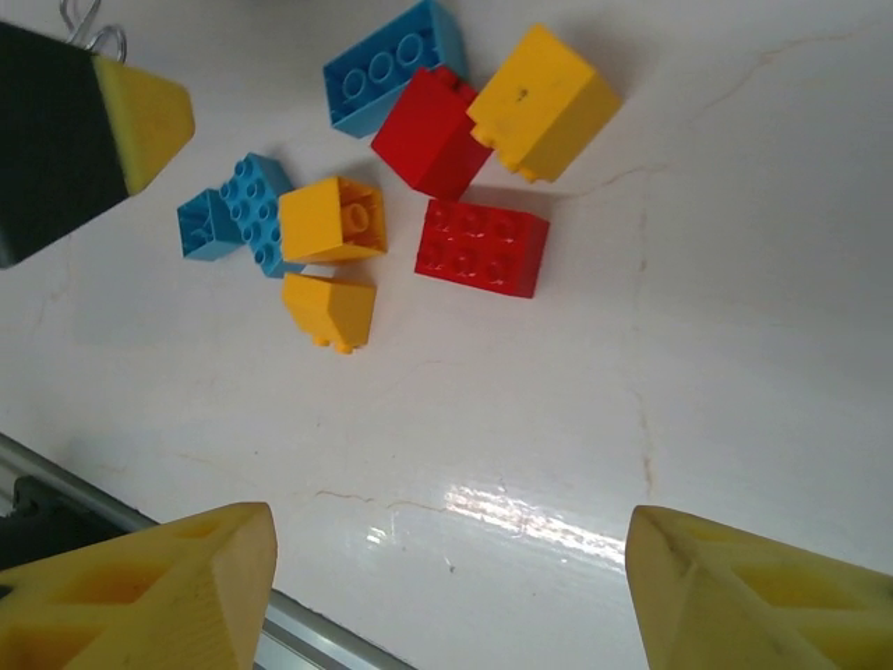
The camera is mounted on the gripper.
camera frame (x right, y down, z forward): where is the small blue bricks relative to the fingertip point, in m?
-0.113, -0.101, 0.201
